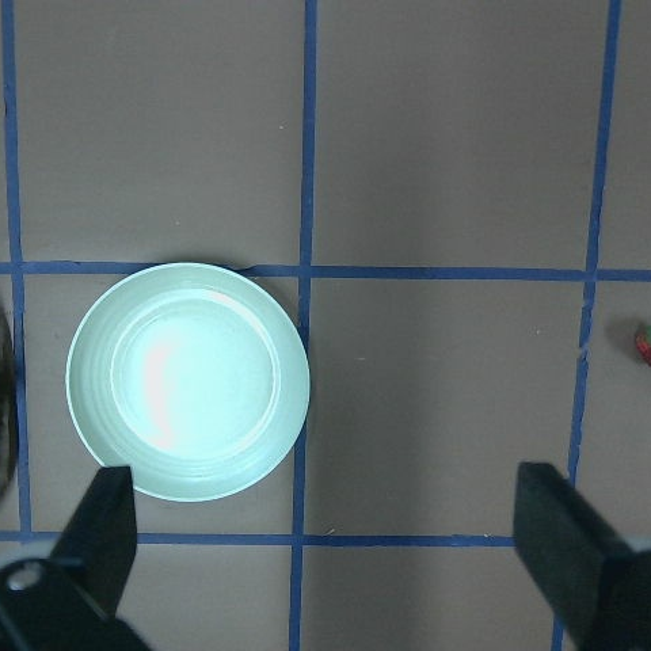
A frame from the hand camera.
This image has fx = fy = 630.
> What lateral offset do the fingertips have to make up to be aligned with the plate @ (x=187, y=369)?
Left: 9.5 cm
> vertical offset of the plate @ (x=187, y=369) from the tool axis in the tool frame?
Down: 7.6 cm
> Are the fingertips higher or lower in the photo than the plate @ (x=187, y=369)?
Lower
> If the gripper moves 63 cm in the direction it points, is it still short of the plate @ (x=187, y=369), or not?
Nope
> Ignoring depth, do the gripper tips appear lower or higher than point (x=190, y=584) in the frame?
Higher
